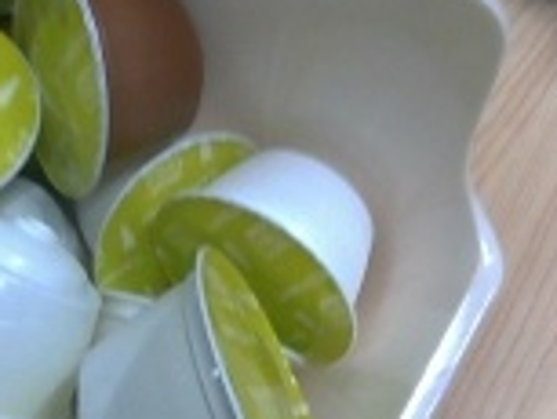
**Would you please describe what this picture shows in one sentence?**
Several white capsules and a brown one, with green lids, sit in a white container on a wooden surface.

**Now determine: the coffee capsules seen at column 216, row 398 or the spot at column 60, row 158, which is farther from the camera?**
spot at column 60, row 158

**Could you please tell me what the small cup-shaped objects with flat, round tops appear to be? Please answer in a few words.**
Coffee capsules

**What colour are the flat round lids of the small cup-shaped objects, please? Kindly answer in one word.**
Green

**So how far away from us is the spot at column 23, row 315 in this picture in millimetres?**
145

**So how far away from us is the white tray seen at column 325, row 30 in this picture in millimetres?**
167

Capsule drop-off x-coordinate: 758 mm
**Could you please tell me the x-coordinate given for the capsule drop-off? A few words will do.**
758 mm

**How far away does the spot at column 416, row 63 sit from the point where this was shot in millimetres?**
163

